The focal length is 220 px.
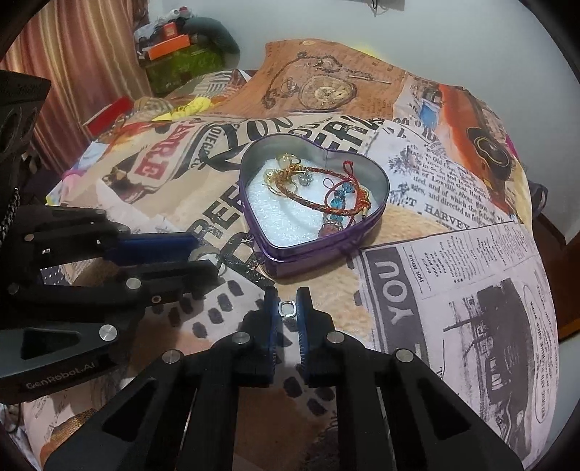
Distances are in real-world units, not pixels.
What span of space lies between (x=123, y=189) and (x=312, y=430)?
26.1 centimetres

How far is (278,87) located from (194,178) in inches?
15.53

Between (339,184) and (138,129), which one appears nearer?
(339,184)

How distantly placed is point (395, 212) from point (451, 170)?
11.1 cm

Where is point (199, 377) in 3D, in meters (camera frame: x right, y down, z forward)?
(-0.028, 0.047, 0.062)

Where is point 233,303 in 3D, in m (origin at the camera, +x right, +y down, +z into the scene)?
(-0.027, 0.035, 0.117)

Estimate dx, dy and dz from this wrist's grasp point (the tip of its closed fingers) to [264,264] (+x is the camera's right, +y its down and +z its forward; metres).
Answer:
(-0.012, -0.022, 0.006)

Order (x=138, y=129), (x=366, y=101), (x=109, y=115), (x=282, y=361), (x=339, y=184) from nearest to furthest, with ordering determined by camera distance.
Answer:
(x=282, y=361), (x=339, y=184), (x=138, y=129), (x=366, y=101), (x=109, y=115)

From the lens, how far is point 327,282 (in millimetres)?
128

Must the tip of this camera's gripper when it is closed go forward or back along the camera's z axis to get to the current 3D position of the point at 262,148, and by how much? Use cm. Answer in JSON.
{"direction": "forward", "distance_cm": 2.5}

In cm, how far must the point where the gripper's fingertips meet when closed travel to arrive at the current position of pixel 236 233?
5.3

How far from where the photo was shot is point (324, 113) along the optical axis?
0.384 metres

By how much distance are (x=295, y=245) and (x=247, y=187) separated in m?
0.052

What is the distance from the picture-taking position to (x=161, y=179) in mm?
210

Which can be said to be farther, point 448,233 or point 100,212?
point 448,233

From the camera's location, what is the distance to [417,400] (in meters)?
0.043

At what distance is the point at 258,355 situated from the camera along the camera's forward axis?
0.236 feet

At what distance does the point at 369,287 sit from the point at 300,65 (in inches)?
21.35

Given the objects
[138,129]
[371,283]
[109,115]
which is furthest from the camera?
[109,115]

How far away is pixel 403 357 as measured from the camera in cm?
6.2

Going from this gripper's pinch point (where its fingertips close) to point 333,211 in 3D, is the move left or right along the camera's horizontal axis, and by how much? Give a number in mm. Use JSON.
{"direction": "right", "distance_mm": 28}

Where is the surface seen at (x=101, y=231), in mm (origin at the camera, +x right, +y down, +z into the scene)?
(-100, -5, 94)

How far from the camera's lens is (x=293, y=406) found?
0.277 feet

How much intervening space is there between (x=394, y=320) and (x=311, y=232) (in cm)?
6.9

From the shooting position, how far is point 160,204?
17.2cm

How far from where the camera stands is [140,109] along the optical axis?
695 mm

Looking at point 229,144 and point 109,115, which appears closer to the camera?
point 229,144
